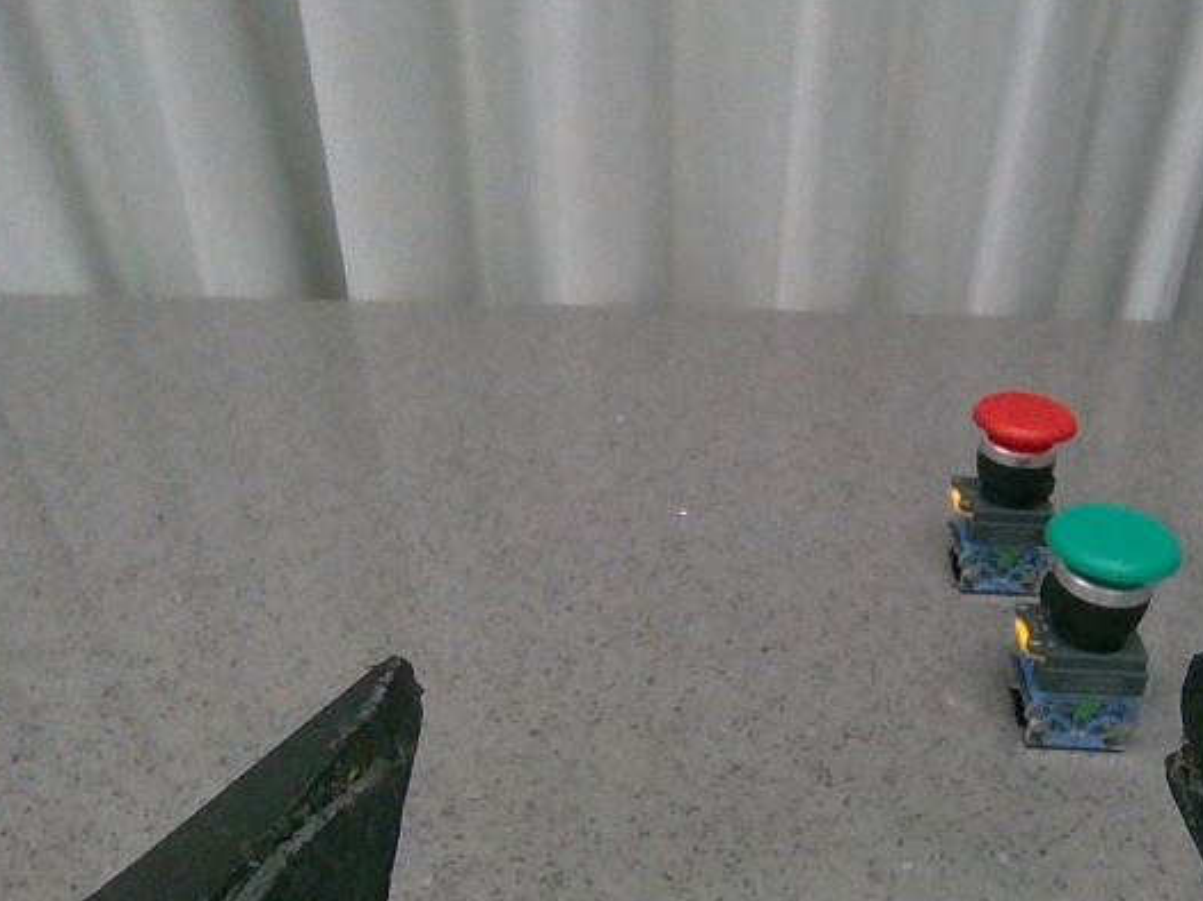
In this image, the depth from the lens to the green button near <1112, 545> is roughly 10.4in.
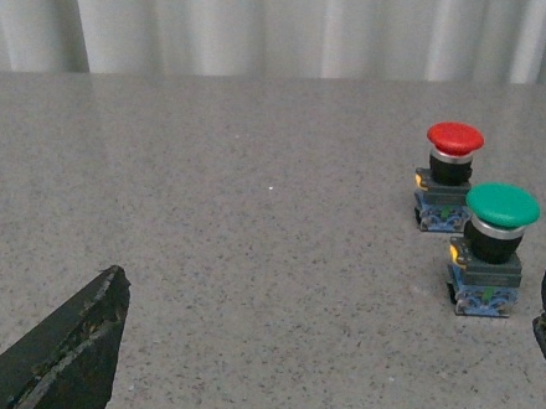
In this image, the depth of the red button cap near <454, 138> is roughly 13.2in.
